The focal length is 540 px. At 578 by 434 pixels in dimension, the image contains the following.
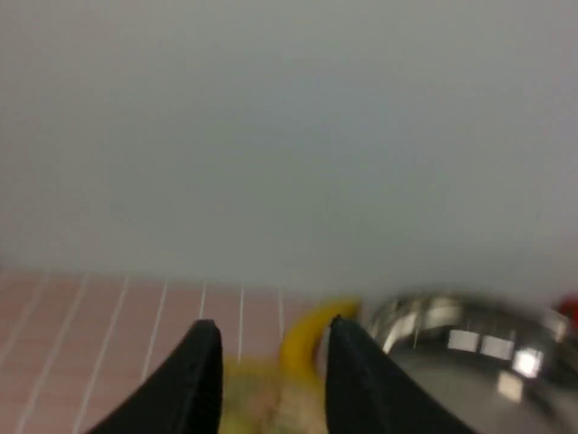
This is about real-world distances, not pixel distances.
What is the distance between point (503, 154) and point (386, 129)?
119mm

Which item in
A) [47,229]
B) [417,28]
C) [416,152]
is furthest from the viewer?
[47,229]

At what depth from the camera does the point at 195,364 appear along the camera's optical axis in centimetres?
9.1

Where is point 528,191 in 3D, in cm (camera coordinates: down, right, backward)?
(-2.5, 24.3, -56.8)

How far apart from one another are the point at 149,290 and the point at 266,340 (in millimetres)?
150

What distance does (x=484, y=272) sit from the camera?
63.8cm

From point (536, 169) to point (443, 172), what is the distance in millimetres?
89

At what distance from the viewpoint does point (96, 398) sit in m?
0.485

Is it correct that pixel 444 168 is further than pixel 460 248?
No

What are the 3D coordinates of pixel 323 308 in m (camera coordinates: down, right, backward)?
(0.102, 0.038, -0.602)

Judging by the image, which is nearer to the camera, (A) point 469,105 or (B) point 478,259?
(A) point 469,105

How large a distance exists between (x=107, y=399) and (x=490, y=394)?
35.1 cm

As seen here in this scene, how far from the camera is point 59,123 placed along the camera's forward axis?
52.3 cm

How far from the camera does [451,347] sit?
0.541 metres

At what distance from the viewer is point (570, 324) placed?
0.533 m

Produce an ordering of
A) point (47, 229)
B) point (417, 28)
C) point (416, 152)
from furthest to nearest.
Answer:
1. point (47, 229)
2. point (416, 152)
3. point (417, 28)

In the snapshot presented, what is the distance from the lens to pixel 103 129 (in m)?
0.526

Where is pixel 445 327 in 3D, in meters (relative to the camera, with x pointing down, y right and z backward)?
(0.108, 0.153, -0.542)

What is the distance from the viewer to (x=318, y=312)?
0.591 m

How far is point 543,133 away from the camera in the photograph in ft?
1.733

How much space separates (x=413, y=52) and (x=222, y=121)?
184mm

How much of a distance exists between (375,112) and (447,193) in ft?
0.403

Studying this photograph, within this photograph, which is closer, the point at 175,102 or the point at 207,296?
the point at 175,102
